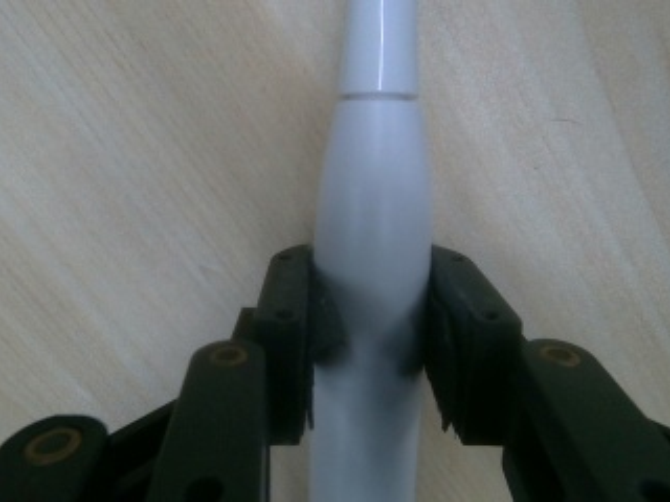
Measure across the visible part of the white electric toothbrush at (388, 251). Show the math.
Real span ≈ 2.2 cm
Endpoints: (314, 249), (429, 253)
Apparent span = √((429 − 314)² + (253 − 249)²) = 115 px
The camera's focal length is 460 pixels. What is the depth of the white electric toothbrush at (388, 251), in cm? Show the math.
Distance from the camera = focal length × real span ÷ apparent span = 460 × 2.2 ÷ 115 = 8.8 cm
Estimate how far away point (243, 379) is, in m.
0.064
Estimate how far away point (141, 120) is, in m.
0.109
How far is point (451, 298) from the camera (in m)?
0.082
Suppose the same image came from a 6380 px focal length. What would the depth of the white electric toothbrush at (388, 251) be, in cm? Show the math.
Distance from the camera = focal length × real span ÷ apparent span = 6380 × 2.2 ÷ 115 = 122.1 cm
